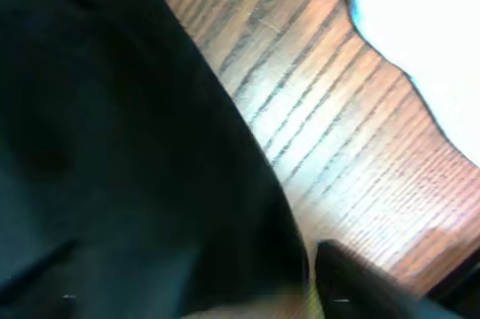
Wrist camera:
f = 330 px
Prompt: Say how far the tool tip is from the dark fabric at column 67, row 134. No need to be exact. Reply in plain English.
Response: Distance from the fingertips to the dark fabric at column 67, row 134: 59 millimetres.

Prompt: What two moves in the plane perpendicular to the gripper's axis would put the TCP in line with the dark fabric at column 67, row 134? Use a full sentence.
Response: You'd move 45 millimetres to the left and 26 millimetres up.

